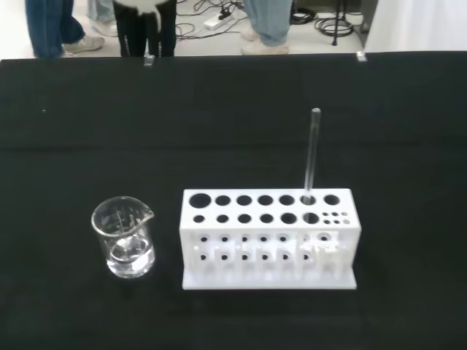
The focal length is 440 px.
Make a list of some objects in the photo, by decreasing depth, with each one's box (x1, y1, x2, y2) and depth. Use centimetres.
1. black cable: [290, 7, 317, 25], 286.2 cm
2. white power strip: [204, 14, 233, 30], 284.6 cm
3. black cable: [314, 17, 355, 37], 275.3 cm
4. white shoe: [90, 20, 118, 37], 267.9 cm
5. white shoe: [240, 23, 260, 42], 259.5 cm
6. white shoe: [242, 39, 290, 55], 256.3 cm
7. white shoe: [63, 35, 105, 54], 256.3 cm
8. clear plastic clip: [356, 51, 367, 62], 105.8 cm
9. clear plastic clip: [144, 55, 155, 67], 105.6 cm
10. clear glass beaker: [91, 196, 155, 279], 61.1 cm
11. glass stirring rod: [304, 108, 321, 201], 48.1 cm

